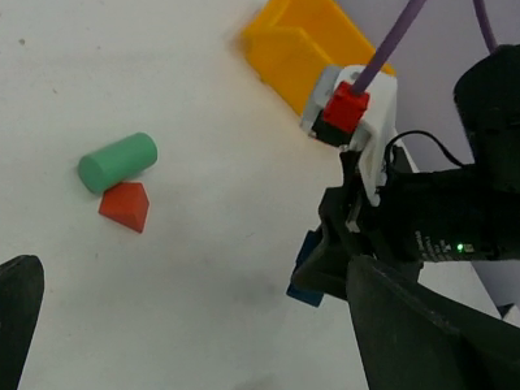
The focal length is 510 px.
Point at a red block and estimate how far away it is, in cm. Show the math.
Position in the image: (124, 204)
Edge pixels: (103, 198), (147, 209)
Size in pixels = √((147 - 103)² + (209 - 198)²) = 45 px
Physical size ≈ 3.5 cm
Distance from the camera = focal length × physical size / size in pixels = 510 × 3.5 / 45 = 39.7 cm
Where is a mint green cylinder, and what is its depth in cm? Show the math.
Position in the image: (118, 161)
Edge pixels: (82, 180), (154, 143)
Size in pixels = √((154 - 82)² + (180 - 143)²) = 81 px
Physical size ≈ 6.5 cm
Distance from the camera = focal length × physical size / size in pixels = 510 × 6.5 / 81 = 40.9 cm
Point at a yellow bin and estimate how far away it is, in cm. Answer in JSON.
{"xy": [300, 34], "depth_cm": 54.5}
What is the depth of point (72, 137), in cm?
39.9
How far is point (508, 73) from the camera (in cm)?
25.9
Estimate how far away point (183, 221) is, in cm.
44.0
